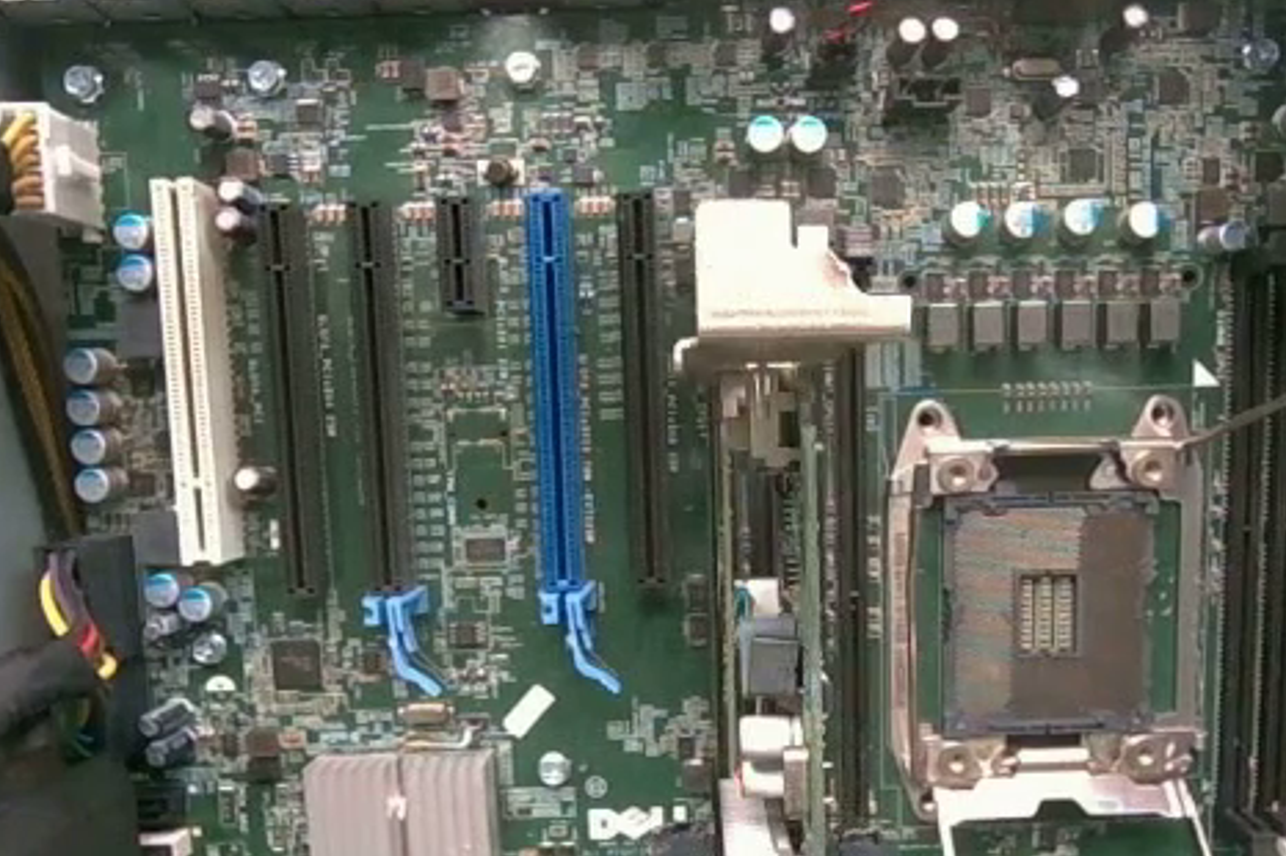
Need depth of the CPU socket from the camera.
(A) 0.26m
(B) 0.19m
(C) 0.37m
(A) 0.26m
Straight-line distance, the CPU socket at (1041, 606) to the motherboard at (462, 564)?
(A) 0.21m
(B) 0.09m
(C) 0.14m
(C) 0.14m
Find the true width of the CPU socket.
(A) 0.08m
(B) 0.05m
(A) 0.08m
